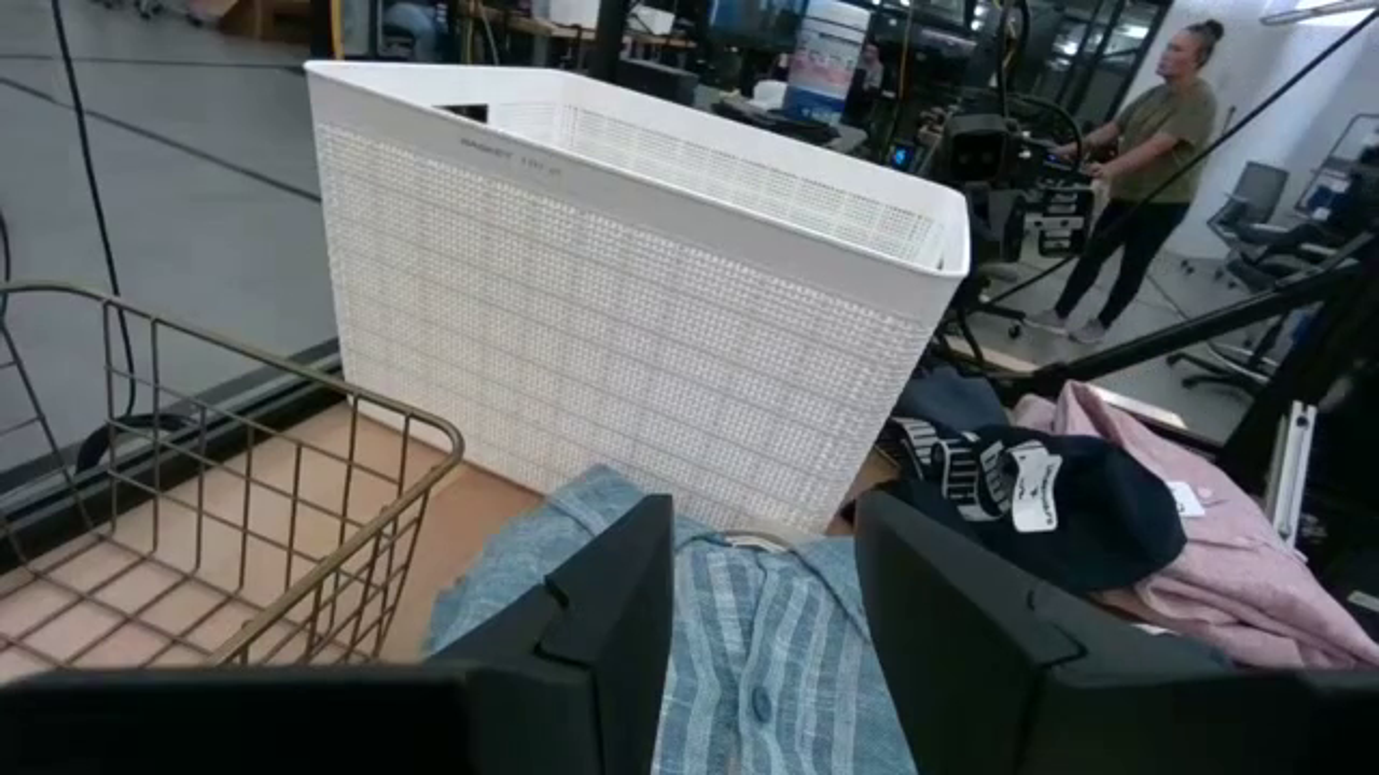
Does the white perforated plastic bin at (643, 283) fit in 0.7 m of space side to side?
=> yes
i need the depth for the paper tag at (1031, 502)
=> ~0.490 m
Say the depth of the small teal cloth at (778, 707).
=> ~0.262 m
